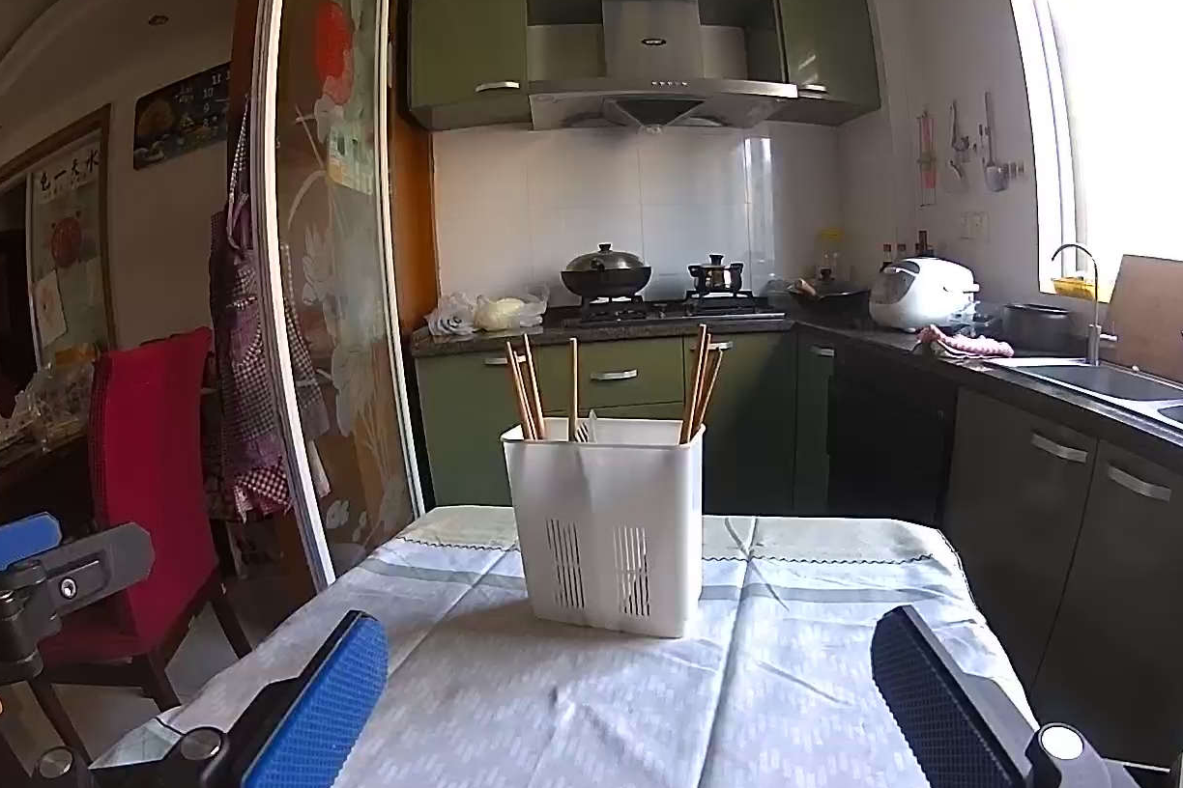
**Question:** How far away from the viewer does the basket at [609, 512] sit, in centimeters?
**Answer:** around 42.4cm

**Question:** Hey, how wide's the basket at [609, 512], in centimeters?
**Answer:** around 14.1cm

